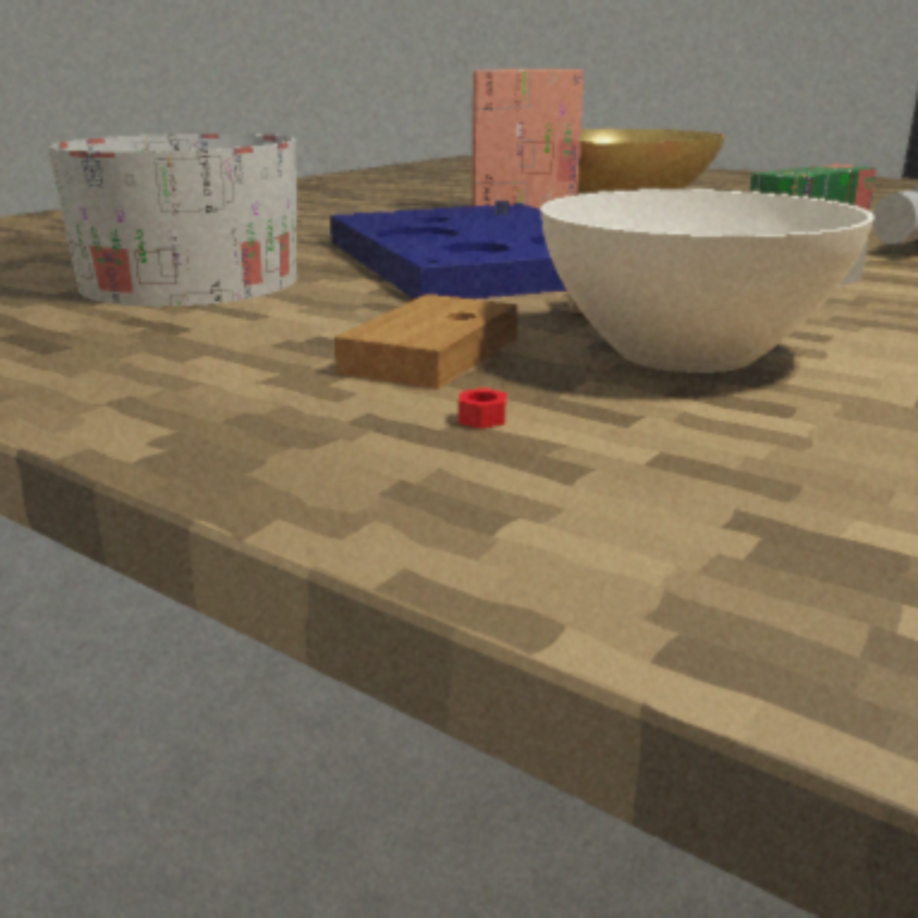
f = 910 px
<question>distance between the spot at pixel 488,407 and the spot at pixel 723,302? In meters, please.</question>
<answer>0.09 m.</answer>
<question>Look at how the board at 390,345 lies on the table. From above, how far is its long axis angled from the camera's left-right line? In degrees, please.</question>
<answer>65°.</answer>
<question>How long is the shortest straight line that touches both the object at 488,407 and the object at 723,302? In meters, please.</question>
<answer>0.06 m.</answer>
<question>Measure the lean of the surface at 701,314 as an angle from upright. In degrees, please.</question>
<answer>32°.</answer>
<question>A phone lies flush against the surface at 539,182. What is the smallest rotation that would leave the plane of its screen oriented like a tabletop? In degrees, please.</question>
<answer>90°.</answer>
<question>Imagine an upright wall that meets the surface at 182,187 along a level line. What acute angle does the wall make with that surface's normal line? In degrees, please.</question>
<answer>87°.</answer>
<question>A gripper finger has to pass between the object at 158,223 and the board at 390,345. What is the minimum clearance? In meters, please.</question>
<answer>0.11 m.</answer>
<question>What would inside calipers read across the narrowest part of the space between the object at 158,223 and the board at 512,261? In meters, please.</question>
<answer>0.04 m.</answer>
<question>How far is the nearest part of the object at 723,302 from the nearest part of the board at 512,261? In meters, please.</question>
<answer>0.07 m.</answer>
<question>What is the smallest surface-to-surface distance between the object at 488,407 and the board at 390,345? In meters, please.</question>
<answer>0.03 m.</answer>
